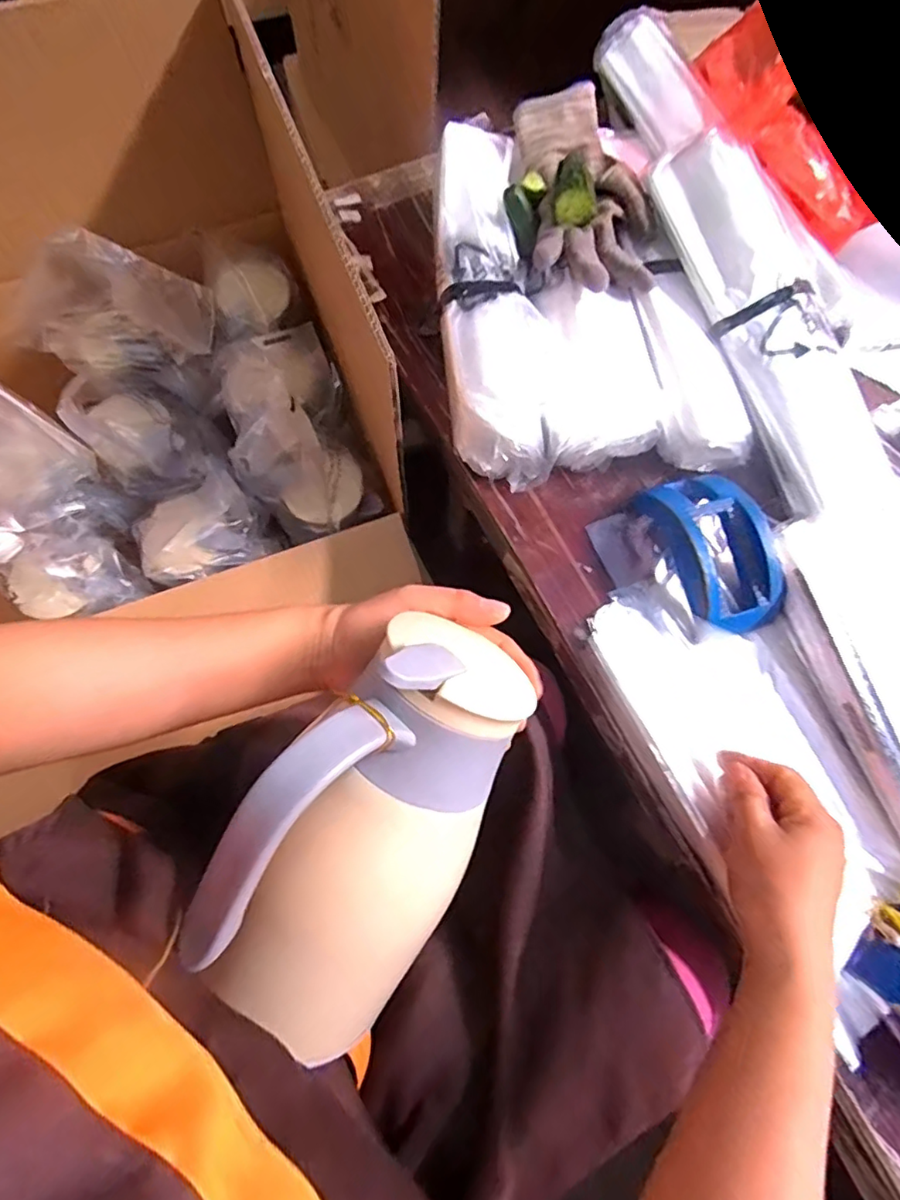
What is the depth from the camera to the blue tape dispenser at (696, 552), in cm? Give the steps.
Opposite edges: (679, 479), (767, 625)
Physical size parallel to the image plane ≈ 12.9 cm
Size in the image = √((767 − 679)² + (625 − 479)²) = 170 px
Focal length ≈ 580 px
Depth = focal length × physical size / size in the image = 580 × 12.9 / 170 = 44.0 cm
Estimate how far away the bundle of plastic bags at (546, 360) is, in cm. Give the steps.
Opposite edges: (474, 125), (516, 491)
Physical size parallel to the image plane ≈ 30.9 cm
Size in the image = √((516 − 474)² + (491 − 125)²) = 368 px
Depth = focal length × physical size / size in the image = 580 × 30.9 / 368 = 48.7 cm
